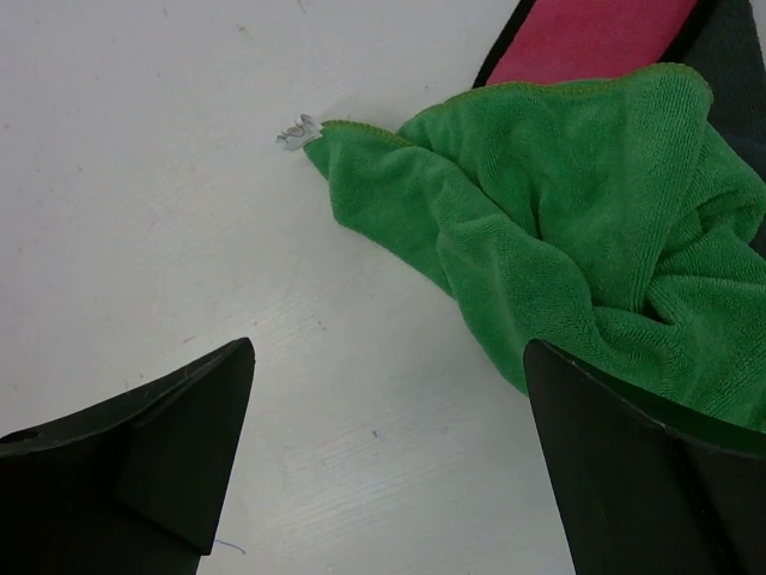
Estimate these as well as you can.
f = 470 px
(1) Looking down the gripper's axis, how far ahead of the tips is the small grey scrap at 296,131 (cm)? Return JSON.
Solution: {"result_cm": 16.8}
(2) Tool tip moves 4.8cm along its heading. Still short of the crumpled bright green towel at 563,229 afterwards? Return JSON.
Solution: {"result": true}
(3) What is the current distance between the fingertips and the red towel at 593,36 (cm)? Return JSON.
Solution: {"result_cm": 21.3}
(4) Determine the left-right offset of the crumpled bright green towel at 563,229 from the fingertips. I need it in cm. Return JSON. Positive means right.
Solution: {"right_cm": 8.0}
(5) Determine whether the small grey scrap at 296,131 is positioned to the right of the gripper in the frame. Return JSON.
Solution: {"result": false}
